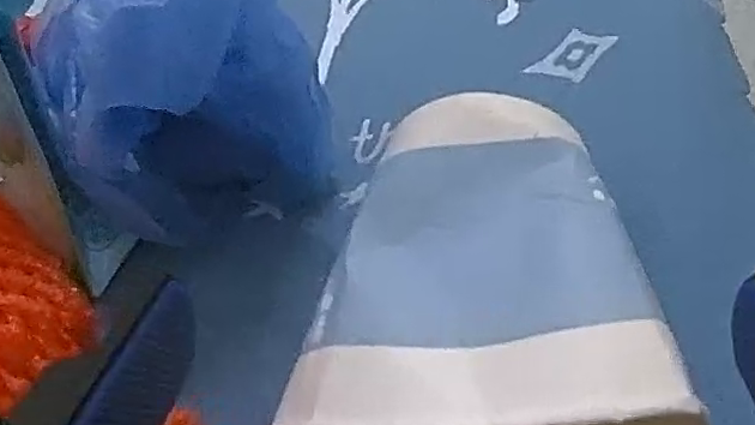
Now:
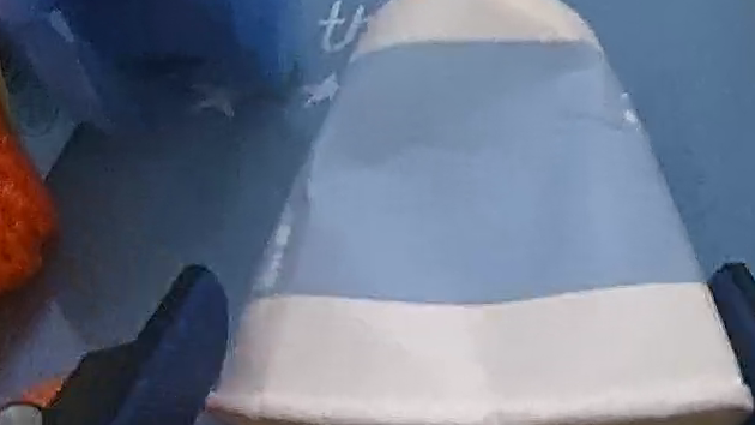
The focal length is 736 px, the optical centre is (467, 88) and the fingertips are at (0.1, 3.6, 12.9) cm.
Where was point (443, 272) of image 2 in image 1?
[450, 321]
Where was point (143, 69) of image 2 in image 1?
[200, 190]
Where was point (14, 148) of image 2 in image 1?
[79, 274]
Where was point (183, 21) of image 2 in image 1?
[235, 152]
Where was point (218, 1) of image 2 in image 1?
[263, 136]
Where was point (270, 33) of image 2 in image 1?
[308, 155]
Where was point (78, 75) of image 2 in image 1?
[137, 205]
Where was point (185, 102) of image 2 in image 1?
[238, 212]
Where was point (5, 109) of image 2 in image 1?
[69, 235]
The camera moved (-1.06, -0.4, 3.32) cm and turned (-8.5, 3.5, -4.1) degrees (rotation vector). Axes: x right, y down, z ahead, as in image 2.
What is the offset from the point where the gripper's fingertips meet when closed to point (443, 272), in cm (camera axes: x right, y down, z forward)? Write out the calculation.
Same point in image 1: (450, 321)
Lens distortion: too large to triangulate
Depth by eye ≈ 10.0 cm
Right of the camera = (x − centre x) × depth ÷ focal length = (443 − 467) × 10.0 ÷ 736 = -0.3 cm
Down from the camera = (y − centre y) × depth ÷ focal length = (272 − 88) × 10.0 ÷ 736 = 2.5 cm
From the fingertips = (right, down, depth) − fingertips = (-0.3, 2.5, 10.0) − (0.1, 3.6, 12.9) = (-0.4, -1.1, -2.9) cm
Between the fingers? no
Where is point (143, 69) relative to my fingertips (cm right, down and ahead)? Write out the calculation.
Same point in image 1: (200, 190)
Lens distortion: too large to triangulate
Depth by eye ≈ 17.0 cm
Right of the camera ≈ -8.0 cm
Down from the camera ≈ -0.5 cm
From the fingertips = (right, down, depth) − fingertips = (-8.0, -0.5, 17.0) − (0.1, 3.6, 12.9) = (-8.1, -4.1, 4.1) cm
Between the fingers? no
